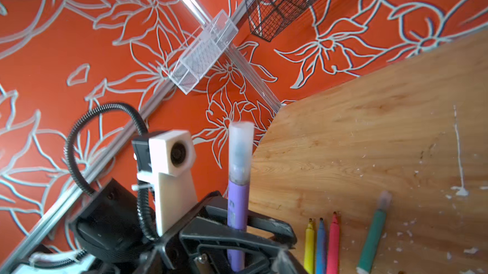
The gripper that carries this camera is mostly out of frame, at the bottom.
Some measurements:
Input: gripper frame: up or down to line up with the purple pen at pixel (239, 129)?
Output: up
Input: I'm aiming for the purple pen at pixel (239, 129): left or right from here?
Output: right
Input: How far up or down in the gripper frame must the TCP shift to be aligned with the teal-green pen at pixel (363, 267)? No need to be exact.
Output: 173mm down
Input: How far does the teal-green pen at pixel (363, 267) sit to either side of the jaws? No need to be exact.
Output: 212mm right
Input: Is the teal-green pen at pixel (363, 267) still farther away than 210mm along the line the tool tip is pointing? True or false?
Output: false
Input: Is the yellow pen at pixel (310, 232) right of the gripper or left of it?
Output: right
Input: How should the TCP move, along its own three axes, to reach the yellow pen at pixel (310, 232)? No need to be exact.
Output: 181mm right; 205mm down; 200mm forward
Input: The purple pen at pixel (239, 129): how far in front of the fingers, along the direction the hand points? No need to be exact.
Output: ~47mm
